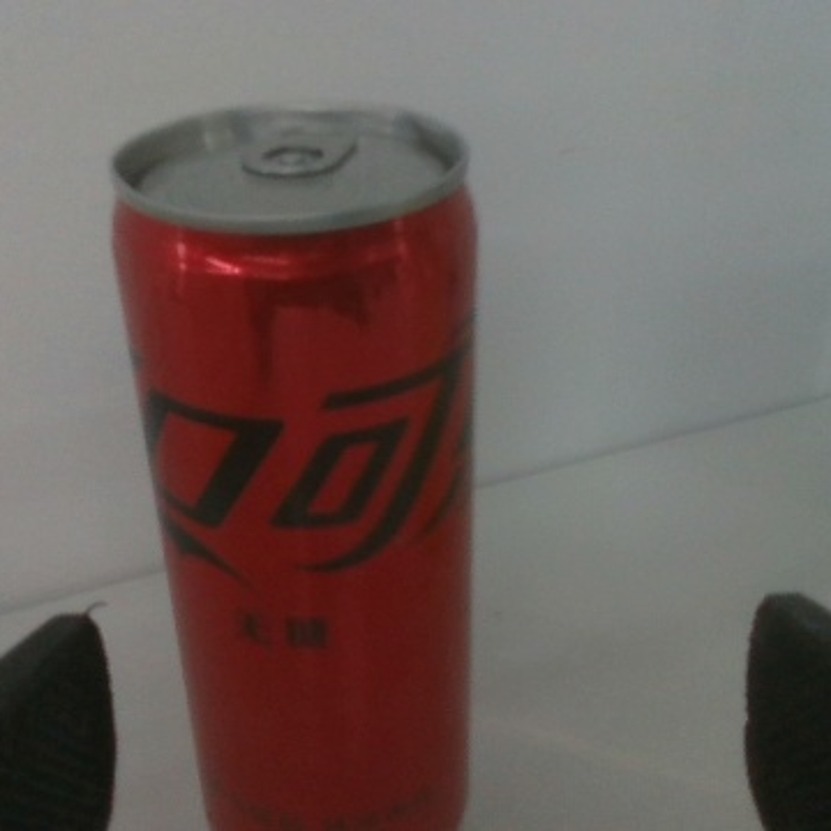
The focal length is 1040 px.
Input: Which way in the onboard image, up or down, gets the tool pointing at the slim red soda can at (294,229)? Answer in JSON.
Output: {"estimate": "up"}
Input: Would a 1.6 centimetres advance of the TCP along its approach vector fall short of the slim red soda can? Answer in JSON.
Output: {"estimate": true}
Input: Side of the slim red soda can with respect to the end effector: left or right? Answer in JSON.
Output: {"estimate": "left"}
